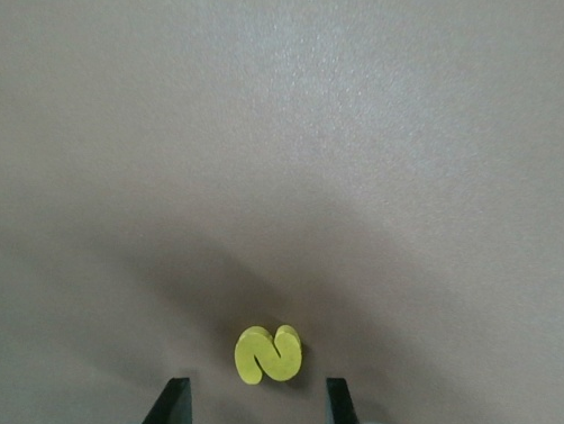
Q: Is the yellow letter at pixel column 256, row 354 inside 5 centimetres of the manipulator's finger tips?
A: yep
